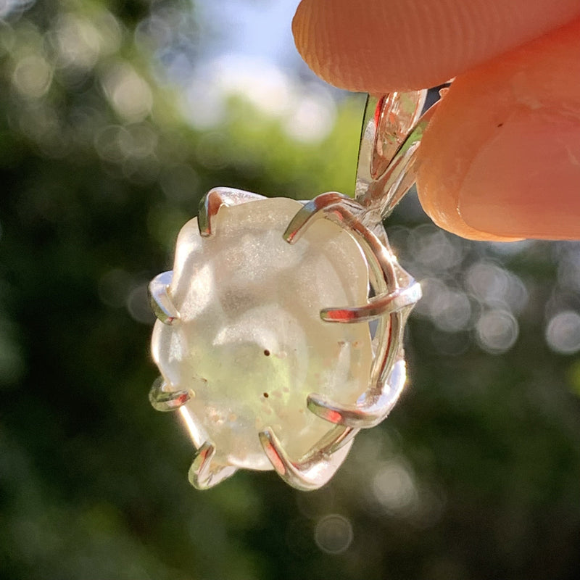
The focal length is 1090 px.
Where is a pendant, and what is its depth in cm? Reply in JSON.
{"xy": [288, 317], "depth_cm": 7.2}
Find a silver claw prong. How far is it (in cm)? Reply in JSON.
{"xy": [364, 406], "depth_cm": 7.1}
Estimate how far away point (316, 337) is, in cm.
7.2
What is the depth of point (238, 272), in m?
0.073
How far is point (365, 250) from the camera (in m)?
0.073
